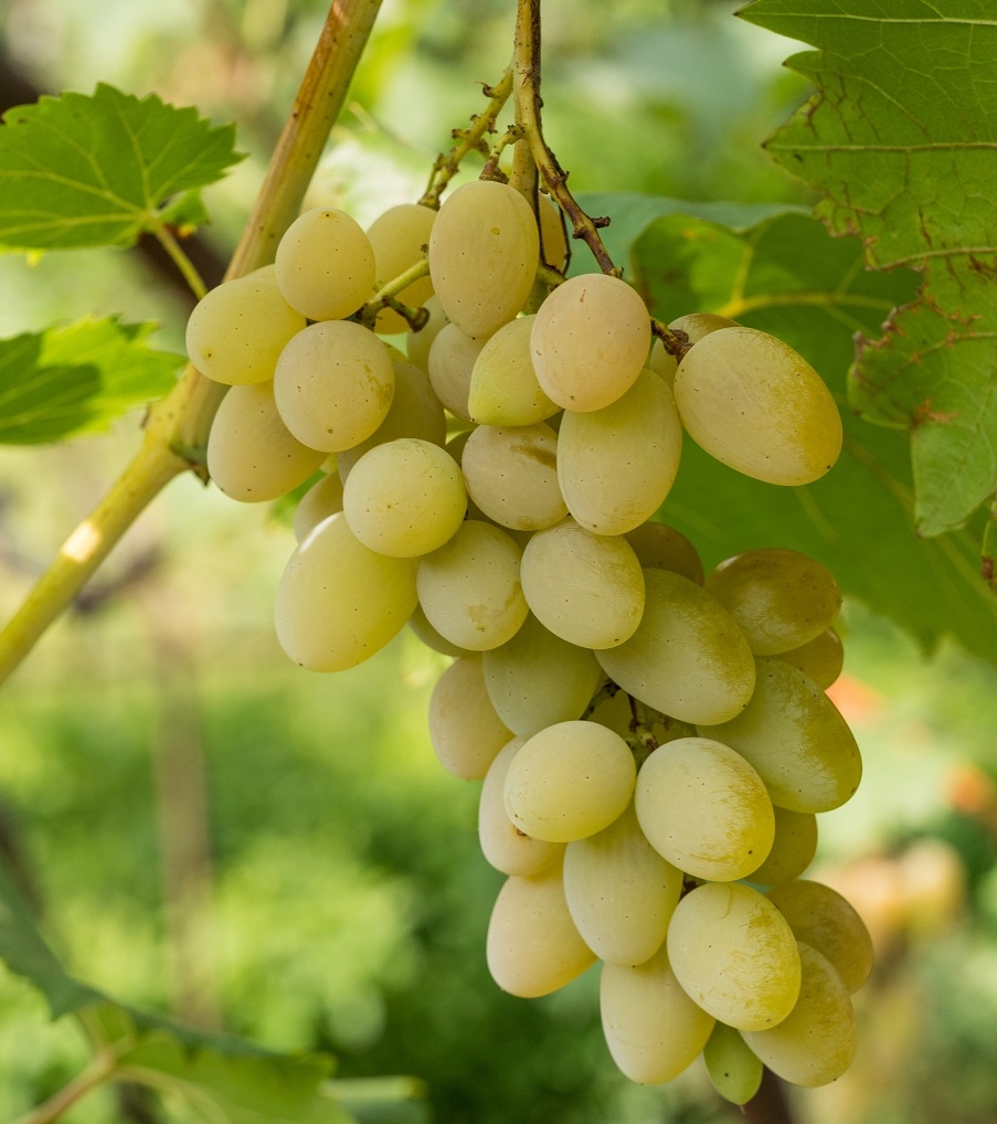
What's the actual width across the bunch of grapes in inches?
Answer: 4.1
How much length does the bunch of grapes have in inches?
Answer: 7.2
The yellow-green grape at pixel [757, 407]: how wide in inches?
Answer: 0.9
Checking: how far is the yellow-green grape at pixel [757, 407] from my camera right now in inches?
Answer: 11.6
